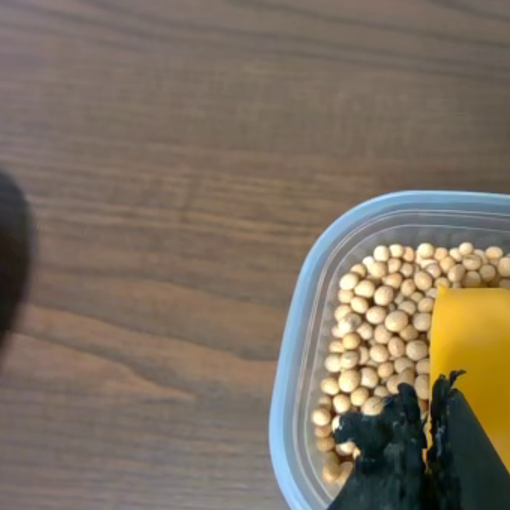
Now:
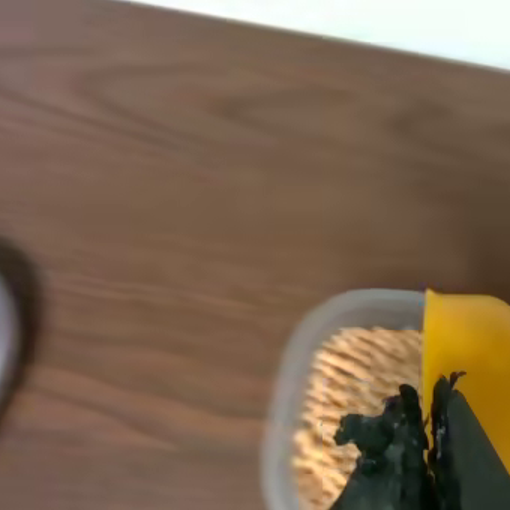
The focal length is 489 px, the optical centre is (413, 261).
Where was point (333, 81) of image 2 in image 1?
out of view
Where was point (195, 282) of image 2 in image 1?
[201, 201]
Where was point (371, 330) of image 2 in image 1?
[413, 248]
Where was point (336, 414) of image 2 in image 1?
[363, 359]
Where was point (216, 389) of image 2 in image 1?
[232, 327]
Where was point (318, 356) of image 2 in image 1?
[345, 284]
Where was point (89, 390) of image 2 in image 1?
[86, 332]
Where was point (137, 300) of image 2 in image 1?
[135, 226]
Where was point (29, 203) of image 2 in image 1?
[8, 118]
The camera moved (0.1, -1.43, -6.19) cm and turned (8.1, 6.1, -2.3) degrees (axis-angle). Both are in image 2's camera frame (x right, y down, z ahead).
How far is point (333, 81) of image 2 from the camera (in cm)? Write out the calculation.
In image 1: out of view, so can't triangulate
Depth by eye: about 40.7 cm
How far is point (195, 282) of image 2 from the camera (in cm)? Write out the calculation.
In image 1: (201, 201)
Lens distortion: small
Without the rotation = (201, 201) rotated by (-8.1, -6.1, 2.3) degrees = (139, 259)
Parallax in x = 139 - 195 = -56 px
Pixels from centre = 139 - 413 = -274 px
Depth = (focal length * move right - pixels from centre * move ahead) / parallax = (489 * 0.1 - (-274) * (-6.19)) / (-56) = (48.9 - 1696.06) / (-56) = -1647.16 / (-56) = 29.4 cm
